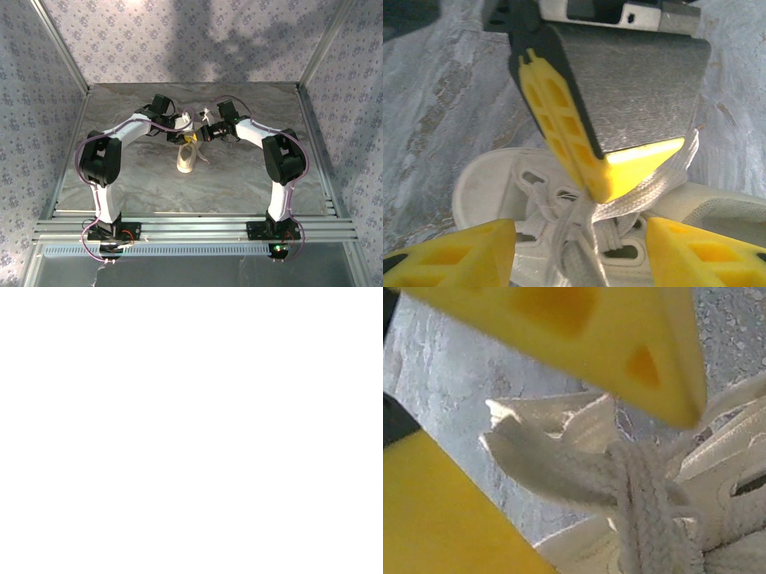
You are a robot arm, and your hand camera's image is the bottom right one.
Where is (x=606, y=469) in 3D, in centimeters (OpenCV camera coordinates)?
(0.6, 0.8, 9.7)

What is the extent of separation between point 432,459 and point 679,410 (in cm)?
7.6

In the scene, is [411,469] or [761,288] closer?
[411,469]

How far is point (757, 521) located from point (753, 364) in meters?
0.106

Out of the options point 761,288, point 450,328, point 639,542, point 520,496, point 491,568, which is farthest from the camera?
point 450,328

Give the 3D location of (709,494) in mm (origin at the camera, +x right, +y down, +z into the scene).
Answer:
(33, 16, 121)

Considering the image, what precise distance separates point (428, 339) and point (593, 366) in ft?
1.361

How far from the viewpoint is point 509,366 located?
343 mm

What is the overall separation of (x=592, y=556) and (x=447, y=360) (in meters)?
0.316

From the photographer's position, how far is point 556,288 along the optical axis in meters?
0.064

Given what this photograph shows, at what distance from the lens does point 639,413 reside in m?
0.242

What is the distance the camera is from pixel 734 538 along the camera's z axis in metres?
0.111

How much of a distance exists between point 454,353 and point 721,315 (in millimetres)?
250

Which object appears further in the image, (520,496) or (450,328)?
(450,328)

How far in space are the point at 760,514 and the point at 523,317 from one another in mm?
73

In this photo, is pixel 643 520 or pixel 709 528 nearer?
pixel 643 520

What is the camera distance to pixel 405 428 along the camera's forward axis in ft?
0.440

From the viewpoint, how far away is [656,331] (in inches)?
2.60

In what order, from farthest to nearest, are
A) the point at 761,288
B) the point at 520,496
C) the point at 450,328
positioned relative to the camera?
the point at 450,328 → the point at 520,496 → the point at 761,288

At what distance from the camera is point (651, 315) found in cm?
6.5

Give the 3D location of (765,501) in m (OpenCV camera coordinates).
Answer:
(0.043, 0.016, 0.109)

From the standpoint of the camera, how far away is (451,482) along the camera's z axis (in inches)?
4.93

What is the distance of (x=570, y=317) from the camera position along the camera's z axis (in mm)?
65
